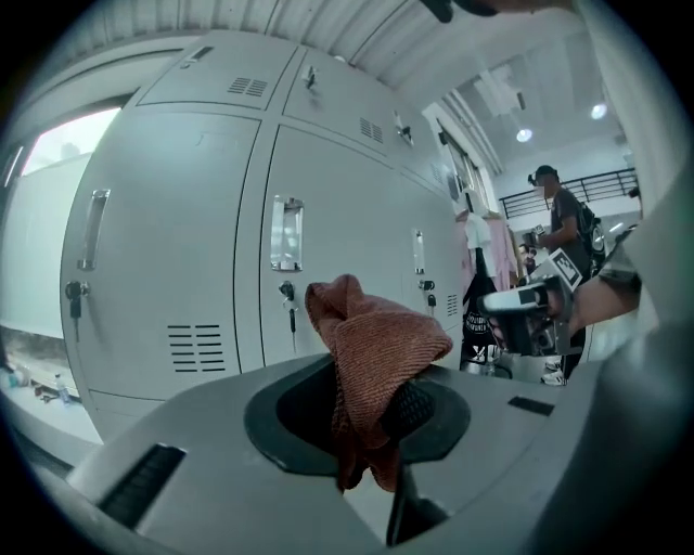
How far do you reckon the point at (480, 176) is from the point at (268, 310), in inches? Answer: 241.6
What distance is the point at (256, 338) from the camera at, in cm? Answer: 18.7
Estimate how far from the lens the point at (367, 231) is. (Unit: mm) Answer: 289
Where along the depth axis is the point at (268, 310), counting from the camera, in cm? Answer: 19.8
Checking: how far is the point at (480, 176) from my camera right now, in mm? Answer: 3637
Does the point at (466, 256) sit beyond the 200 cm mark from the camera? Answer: No.
